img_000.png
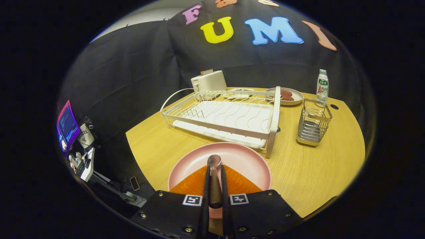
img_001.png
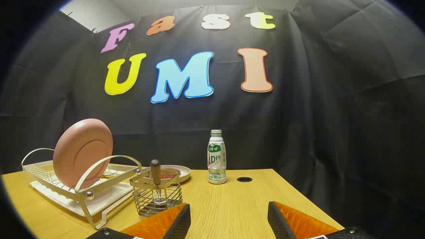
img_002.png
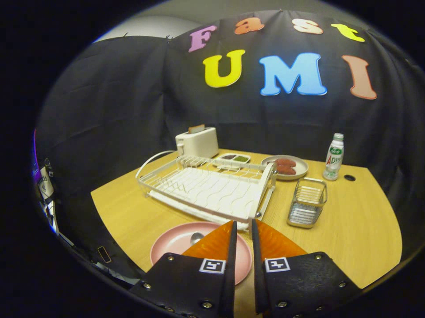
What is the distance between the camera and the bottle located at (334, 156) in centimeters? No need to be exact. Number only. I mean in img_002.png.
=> 37
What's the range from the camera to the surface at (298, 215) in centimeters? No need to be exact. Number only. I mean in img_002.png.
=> 26
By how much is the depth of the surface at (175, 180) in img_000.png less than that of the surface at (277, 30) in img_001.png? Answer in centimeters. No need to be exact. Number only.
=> 61
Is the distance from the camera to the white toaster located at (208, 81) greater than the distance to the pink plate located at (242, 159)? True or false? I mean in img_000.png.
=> true
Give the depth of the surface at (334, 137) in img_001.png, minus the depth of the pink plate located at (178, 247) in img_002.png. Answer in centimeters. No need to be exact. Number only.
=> 30
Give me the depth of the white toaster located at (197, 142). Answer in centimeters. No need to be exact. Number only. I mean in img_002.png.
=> 66
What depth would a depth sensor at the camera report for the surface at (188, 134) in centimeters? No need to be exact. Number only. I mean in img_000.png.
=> 37
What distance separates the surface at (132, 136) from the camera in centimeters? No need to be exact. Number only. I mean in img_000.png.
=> 47
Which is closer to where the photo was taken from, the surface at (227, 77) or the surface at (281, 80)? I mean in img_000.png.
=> surface at (281, 80)
